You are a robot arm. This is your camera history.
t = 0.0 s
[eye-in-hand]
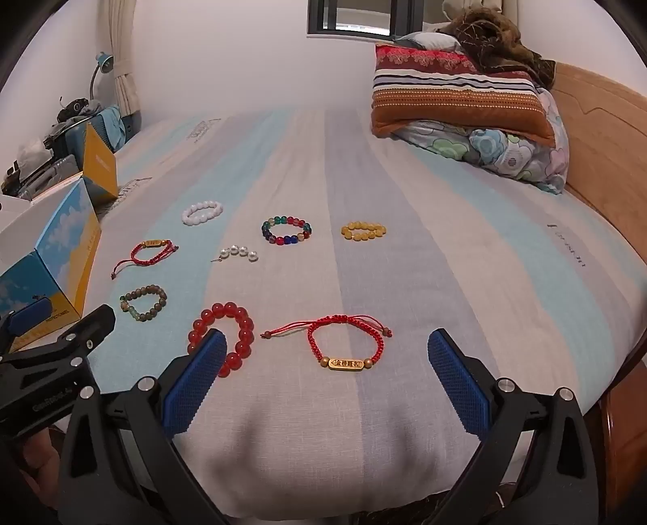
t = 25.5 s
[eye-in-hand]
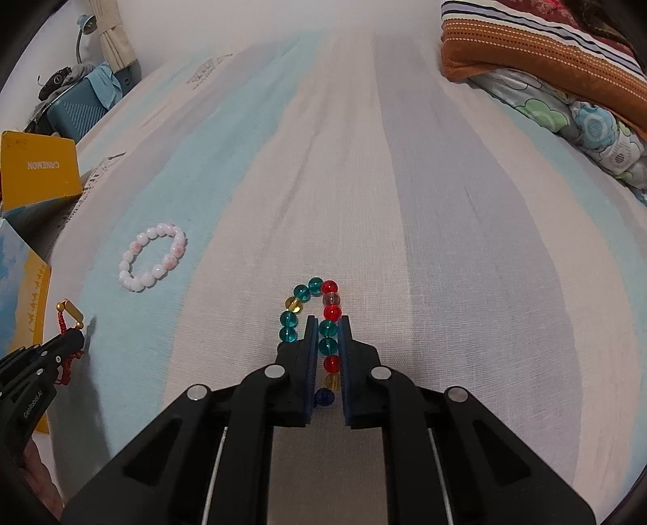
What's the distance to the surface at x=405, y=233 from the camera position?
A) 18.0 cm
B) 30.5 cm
A)
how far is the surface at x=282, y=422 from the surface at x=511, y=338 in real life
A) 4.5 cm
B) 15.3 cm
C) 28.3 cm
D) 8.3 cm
B)
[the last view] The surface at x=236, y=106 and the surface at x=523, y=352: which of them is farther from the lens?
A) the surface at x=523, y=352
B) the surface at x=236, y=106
B)
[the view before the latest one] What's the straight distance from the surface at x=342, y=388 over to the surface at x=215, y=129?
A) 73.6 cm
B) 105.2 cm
B)
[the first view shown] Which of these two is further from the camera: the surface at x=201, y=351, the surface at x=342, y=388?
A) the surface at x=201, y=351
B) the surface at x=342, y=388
B)
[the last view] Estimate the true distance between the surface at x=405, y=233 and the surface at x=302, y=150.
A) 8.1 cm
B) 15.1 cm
B)
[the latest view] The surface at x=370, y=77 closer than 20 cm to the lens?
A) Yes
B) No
B)
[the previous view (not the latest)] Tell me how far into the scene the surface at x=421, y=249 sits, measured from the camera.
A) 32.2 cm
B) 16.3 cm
A)
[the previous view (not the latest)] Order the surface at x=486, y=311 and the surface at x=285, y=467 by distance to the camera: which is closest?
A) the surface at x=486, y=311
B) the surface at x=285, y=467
B)
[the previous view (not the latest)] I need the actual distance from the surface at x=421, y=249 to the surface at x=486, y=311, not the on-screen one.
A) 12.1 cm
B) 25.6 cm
A)
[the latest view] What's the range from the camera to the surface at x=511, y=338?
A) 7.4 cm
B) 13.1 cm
B)
